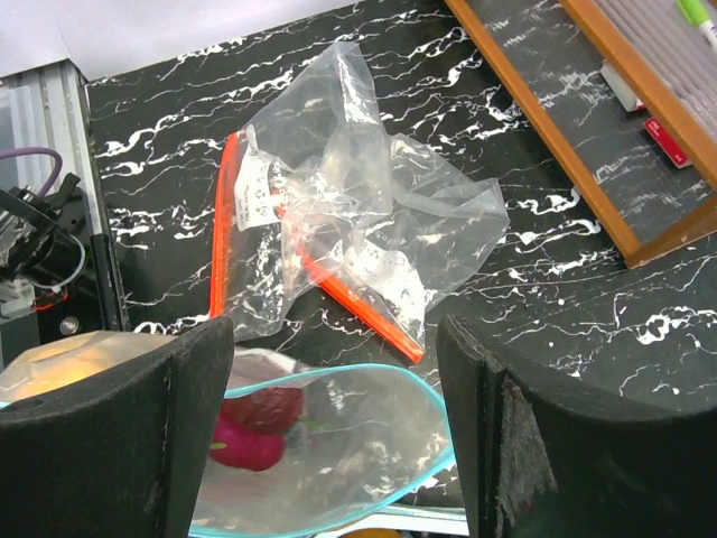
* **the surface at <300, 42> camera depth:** 0.608 metres
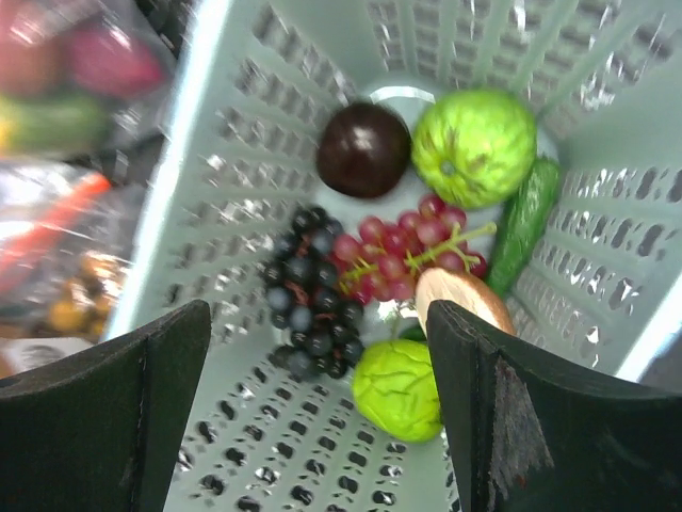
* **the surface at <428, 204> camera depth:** 0.284 metres
